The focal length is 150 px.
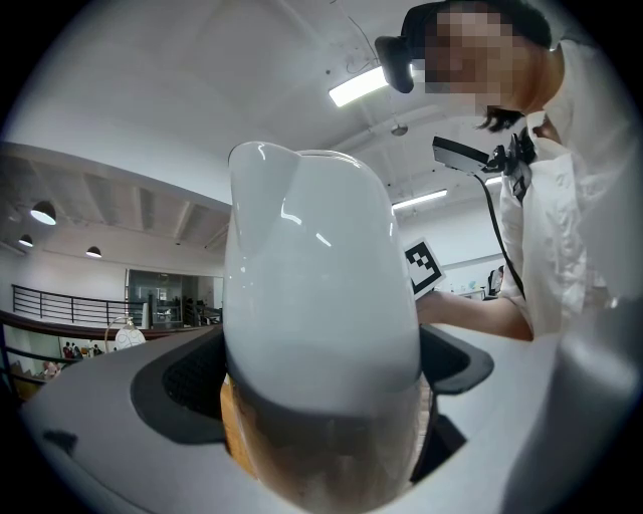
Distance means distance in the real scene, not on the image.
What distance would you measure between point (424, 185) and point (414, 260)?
409.4cm

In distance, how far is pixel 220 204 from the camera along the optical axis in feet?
4.481

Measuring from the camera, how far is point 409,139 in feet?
6.795

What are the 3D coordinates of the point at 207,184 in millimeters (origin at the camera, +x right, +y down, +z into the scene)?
(-1170, -732, 1224)

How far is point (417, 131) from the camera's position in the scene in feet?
6.187

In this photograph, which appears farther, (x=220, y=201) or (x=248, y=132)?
(x=248, y=132)

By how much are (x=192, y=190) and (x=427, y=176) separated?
425.5 cm

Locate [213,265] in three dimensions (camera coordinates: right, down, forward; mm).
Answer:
(-4864, 402, 5848)

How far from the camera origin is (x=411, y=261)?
0.584ft

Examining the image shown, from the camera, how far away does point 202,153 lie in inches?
46.84

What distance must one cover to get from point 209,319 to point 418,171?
6.269m

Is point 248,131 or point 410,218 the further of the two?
point 410,218

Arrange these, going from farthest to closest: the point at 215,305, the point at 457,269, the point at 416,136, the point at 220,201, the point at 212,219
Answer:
the point at 215,305 > the point at 212,219 > the point at 457,269 > the point at 416,136 > the point at 220,201

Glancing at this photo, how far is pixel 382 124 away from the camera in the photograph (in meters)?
1.792

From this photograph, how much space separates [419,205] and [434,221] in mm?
710

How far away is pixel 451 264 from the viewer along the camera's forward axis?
3.523 meters

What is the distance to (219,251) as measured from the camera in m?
6.123
